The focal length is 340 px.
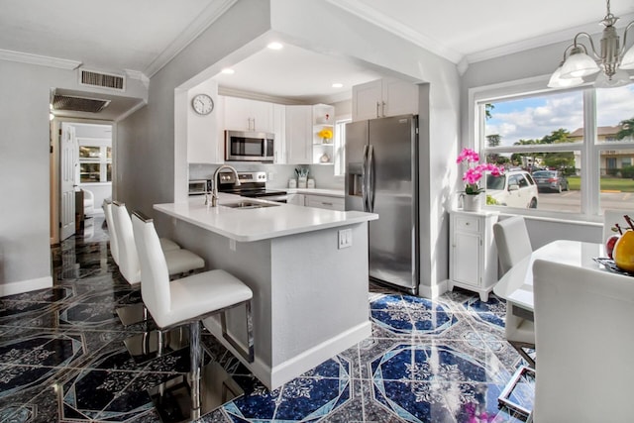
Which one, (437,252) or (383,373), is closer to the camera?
(383,373)

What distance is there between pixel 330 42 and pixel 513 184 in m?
2.47

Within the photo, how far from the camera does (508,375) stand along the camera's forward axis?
2043 millimetres

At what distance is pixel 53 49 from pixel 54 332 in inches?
106

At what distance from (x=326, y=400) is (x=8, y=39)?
13.4 feet

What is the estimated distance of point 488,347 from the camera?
7.84 ft

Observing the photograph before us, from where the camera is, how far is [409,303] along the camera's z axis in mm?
3209

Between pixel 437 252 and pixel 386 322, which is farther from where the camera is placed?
pixel 437 252

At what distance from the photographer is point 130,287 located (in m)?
3.64

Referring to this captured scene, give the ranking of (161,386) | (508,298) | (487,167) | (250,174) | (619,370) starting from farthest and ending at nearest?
(250,174) > (487,167) > (161,386) > (508,298) > (619,370)

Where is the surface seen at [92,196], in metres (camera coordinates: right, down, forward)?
(-5.87, -0.39, 8.84)

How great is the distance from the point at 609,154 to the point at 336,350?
111 inches

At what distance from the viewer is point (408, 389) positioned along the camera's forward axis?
1938 millimetres

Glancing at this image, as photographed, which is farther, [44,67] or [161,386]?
[44,67]

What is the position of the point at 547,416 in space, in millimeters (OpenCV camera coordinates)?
(702, 625, 1029)

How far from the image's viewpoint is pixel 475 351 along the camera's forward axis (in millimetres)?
2336

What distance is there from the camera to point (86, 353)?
7.68 feet

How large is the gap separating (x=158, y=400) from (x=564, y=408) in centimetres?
187

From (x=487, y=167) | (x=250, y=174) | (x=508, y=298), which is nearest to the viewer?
(x=508, y=298)

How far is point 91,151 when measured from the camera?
31.5 ft

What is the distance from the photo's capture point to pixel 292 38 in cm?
208

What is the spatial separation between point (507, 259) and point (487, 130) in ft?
7.01

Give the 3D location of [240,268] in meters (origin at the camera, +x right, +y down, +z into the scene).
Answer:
(-0.51, 0.38, 2.25)
